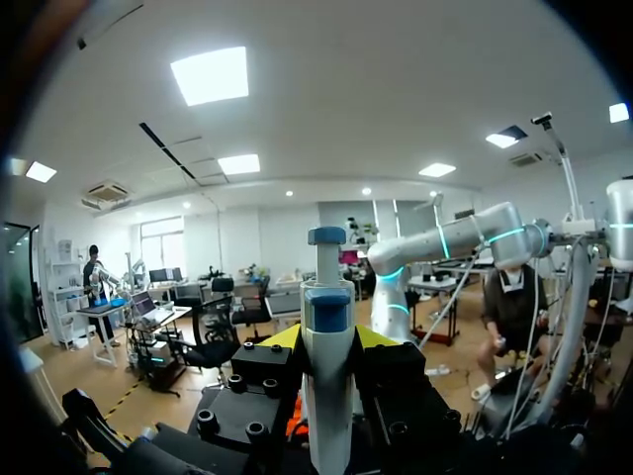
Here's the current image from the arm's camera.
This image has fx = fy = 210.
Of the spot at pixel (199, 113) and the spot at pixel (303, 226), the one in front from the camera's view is the spot at pixel (199, 113).
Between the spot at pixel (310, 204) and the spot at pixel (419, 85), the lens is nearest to the spot at pixel (419, 85).
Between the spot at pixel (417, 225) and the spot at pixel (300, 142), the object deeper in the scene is the spot at pixel (417, 225).
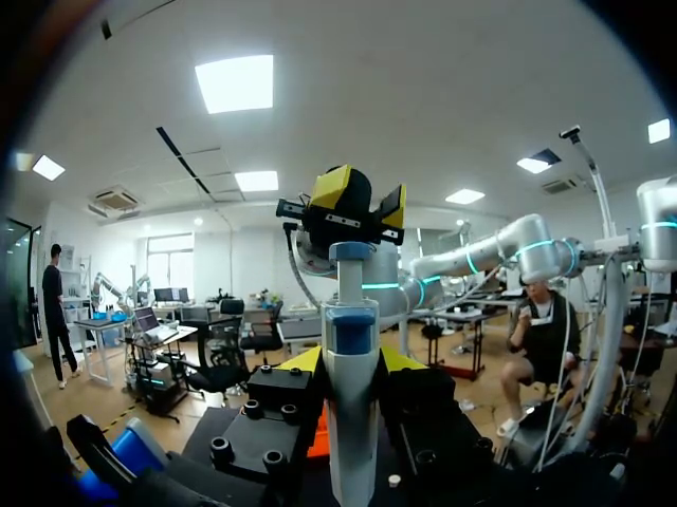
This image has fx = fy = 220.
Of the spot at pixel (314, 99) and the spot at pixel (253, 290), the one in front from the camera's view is the spot at pixel (314, 99).
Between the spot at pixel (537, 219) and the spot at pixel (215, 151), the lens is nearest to the spot at pixel (537, 219).
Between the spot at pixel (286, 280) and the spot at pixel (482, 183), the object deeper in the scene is the spot at pixel (286, 280).
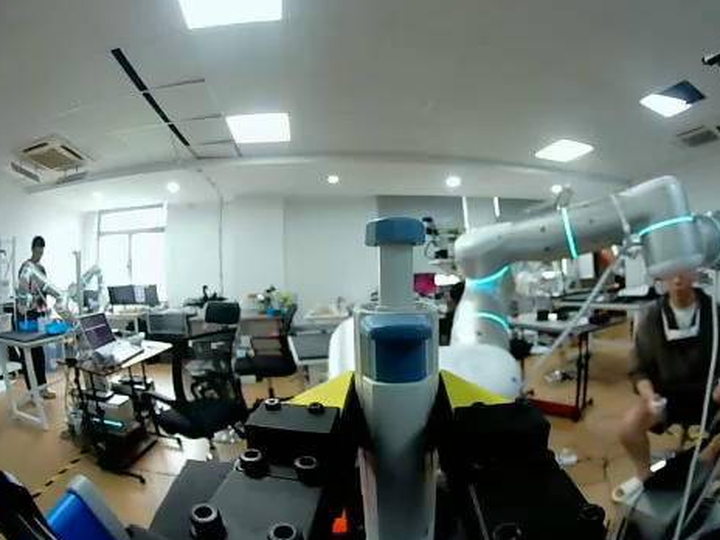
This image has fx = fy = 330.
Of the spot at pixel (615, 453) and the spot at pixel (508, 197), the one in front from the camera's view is the spot at pixel (615, 453).
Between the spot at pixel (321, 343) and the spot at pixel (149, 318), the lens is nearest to the spot at pixel (321, 343).
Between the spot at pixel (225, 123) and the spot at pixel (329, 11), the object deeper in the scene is the spot at pixel (225, 123).
